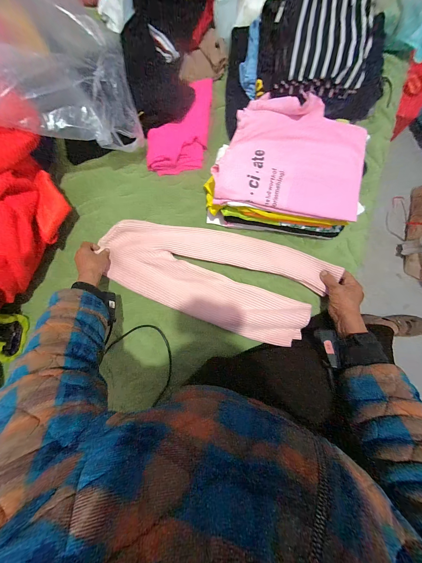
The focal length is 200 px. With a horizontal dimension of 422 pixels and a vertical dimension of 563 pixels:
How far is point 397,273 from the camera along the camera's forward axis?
0.847 metres

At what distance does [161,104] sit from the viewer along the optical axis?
521 mm

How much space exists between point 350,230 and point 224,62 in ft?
1.703

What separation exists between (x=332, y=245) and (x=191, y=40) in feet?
2.067

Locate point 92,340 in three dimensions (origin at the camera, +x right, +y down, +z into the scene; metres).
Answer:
(-0.192, 0.095, 0.320)

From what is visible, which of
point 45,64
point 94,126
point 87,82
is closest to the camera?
point 45,64

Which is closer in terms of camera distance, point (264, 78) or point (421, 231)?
point (264, 78)

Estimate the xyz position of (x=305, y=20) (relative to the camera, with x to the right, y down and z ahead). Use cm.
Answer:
(15.7, -43.2, 32.7)

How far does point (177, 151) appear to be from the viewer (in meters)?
0.498

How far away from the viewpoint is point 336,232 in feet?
1.395

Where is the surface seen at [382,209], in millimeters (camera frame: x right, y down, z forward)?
(796, -332, 914)

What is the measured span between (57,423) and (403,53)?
98.6cm

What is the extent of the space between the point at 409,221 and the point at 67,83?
1228 millimetres

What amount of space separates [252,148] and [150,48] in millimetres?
379

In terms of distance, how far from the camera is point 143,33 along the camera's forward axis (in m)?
0.463

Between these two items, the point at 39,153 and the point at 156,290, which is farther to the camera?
the point at 39,153

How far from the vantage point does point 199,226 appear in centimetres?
49.4

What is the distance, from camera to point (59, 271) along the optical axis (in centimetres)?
52.9

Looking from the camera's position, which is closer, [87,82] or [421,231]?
[87,82]

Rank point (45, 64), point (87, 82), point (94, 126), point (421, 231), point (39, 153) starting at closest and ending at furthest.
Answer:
point (45, 64) < point (87, 82) < point (94, 126) < point (39, 153) < point (421, 231)

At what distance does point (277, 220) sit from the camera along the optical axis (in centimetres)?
41.6

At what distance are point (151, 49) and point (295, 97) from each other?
391 millimetres

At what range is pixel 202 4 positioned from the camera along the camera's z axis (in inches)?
18.84
